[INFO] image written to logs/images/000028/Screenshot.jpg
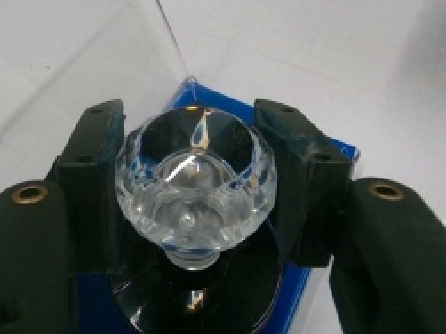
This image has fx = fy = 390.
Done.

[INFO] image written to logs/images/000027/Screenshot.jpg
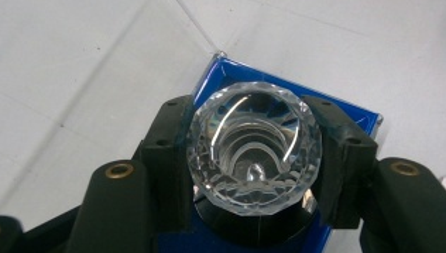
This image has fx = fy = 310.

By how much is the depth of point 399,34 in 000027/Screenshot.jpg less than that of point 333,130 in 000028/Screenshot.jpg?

4 cm

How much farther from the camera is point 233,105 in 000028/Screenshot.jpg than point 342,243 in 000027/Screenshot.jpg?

5 cm

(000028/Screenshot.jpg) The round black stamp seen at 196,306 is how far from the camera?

~11 cm

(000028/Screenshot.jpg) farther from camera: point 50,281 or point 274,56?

point 274,56

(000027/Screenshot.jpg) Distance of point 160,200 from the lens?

~9 cm

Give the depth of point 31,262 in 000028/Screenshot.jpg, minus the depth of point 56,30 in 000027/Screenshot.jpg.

-15 cm

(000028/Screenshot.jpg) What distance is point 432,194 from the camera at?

~19 cm

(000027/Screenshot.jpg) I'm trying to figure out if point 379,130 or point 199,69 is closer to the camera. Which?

point 379,130

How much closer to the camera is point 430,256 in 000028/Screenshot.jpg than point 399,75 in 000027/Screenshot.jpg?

9 cm

